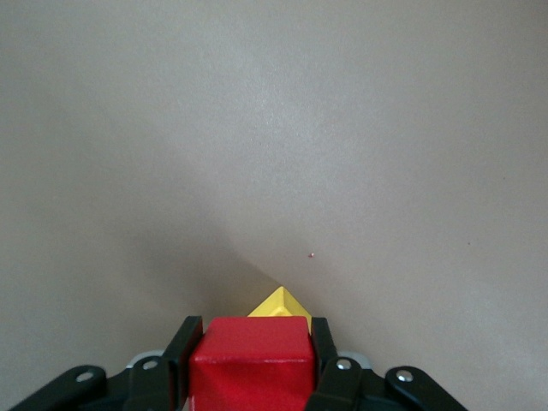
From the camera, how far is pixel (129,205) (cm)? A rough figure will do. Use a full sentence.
The depth at pixel (129,205) is 24 centimetres.
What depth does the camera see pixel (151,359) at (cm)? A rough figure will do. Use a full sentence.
The image puts pixel (151,359) at a depth of 12 centimetres.
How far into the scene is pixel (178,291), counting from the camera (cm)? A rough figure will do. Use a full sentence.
Measured from the camera, pixel (178,291) is 24 centimetres away.
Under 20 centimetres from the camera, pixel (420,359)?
no
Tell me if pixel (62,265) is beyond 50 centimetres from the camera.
no
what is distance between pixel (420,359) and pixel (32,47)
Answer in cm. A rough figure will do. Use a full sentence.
A straight line from pixel (420,359) to pixel (32,47) would be 36 centimetres long.
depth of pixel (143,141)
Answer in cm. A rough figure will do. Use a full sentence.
The depth of pixel (143,141) is 24 centimetres.
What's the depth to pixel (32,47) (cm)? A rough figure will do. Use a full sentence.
The image puts pixel (32,47) at a depth of 24 centimetres.
